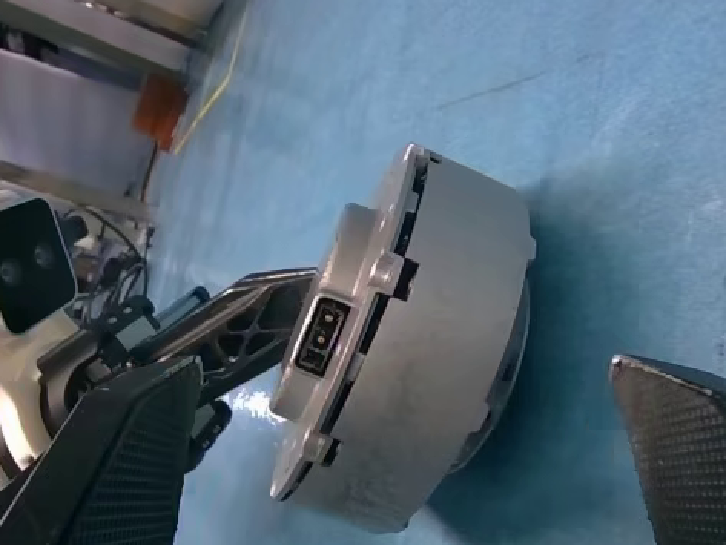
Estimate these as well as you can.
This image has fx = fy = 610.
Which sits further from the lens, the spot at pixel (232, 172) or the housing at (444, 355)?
spot at pixel (232, 172)
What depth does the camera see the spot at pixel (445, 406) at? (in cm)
11.7
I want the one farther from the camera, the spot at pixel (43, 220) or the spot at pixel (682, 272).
spot at pixel (43, 220)
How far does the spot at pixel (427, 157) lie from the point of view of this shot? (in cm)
13.0
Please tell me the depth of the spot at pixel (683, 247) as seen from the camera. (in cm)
11.9
